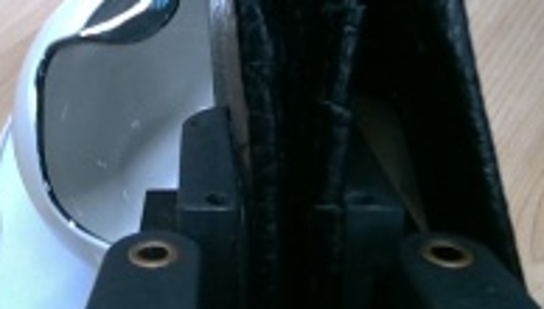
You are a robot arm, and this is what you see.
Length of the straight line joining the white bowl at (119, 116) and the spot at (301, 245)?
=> 21.2 centimeters.
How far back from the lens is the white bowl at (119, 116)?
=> 27.7 centimeters.
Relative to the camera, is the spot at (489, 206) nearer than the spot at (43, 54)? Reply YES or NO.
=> YES.
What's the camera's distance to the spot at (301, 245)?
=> 8.1 centimeters.
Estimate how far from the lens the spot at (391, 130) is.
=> 10.1 centimeters.
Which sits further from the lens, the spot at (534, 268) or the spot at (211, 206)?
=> The spot at (534, 268).
